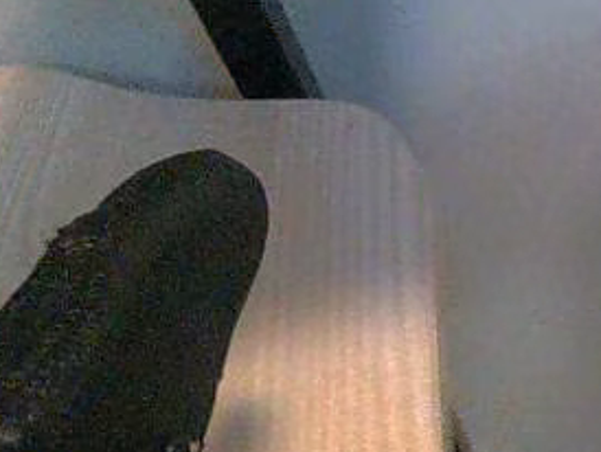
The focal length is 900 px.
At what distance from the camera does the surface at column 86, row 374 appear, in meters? 0.071 meters.
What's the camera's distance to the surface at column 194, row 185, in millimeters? Somewhere near 94 millimeters.
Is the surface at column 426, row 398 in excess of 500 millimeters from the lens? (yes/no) no
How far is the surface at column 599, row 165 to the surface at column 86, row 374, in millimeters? My estimate is 361 millimeters.
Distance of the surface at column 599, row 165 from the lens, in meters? Somewhere near 0.396 meters.
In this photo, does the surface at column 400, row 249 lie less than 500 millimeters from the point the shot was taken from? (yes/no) yes
